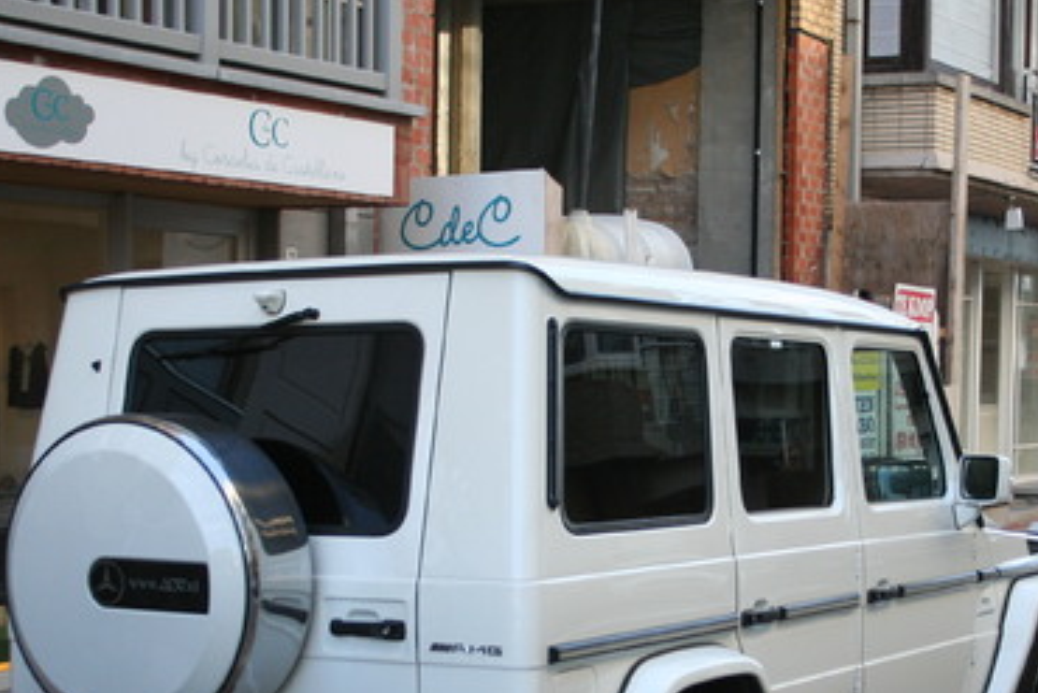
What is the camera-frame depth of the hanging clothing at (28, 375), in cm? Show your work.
Edge pixels: (29, 343), (26, 409)
True size across the view ≈ 37.1 cm
Apparent size = sqrt((29 - 26)^2 + (409 - 343)^2) = 66 px
Focal length ≈ 1800 px
Distance from the camera = focal length * true size / apparent size = 1800 * 37.1 / 66 = 1011.8 cm
